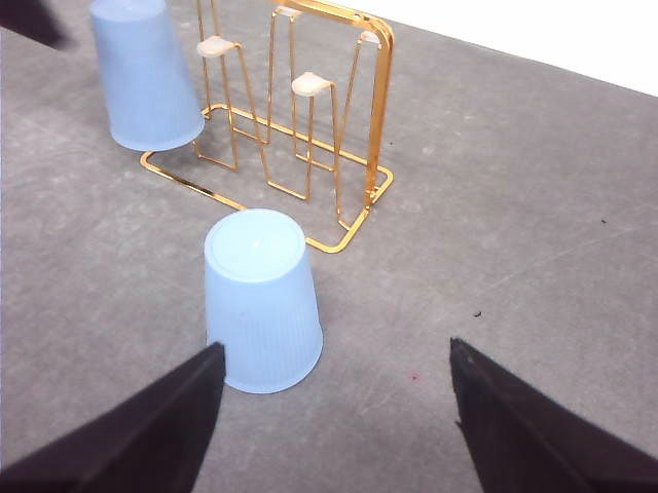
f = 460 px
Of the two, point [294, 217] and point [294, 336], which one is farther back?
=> point [294, 217]
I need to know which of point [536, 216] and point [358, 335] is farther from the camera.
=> point [536, 216]
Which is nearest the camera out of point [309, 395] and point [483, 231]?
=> point [309, 395]
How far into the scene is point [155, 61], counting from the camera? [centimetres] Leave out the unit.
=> 36.4
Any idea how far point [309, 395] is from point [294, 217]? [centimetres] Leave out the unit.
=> 17.1
